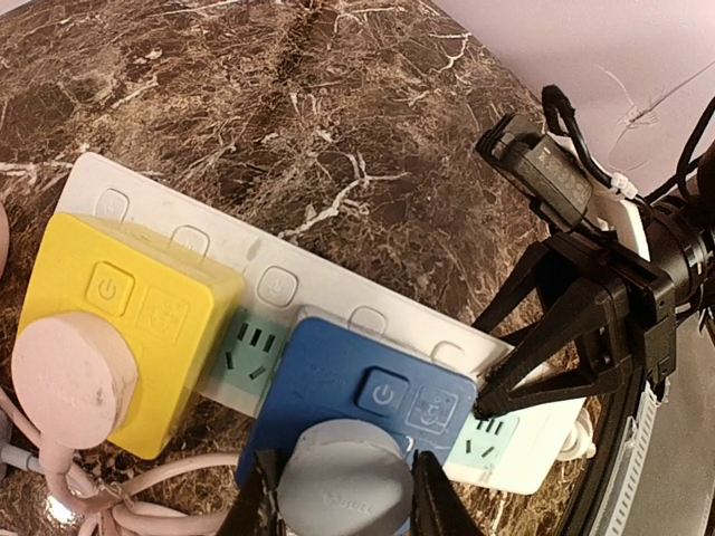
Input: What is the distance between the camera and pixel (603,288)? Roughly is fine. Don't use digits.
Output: one hundred forty-two millimetres
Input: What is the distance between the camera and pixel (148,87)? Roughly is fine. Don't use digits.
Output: two hundred forty-four millimetres
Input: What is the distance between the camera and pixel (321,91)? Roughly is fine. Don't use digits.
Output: three hundred twelve millimetres
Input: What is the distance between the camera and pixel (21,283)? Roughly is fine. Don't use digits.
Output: one hundred sixty-seven millimetres
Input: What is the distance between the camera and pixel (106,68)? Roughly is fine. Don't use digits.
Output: two hundred thirty-four millimetres
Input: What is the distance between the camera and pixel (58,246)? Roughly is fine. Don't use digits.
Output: eighty-nine millimetres
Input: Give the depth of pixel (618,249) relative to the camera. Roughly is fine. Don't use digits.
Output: one hundred fifty-four millimetres
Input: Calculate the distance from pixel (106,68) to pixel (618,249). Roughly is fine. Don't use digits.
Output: three hundred sixty-four millimetres
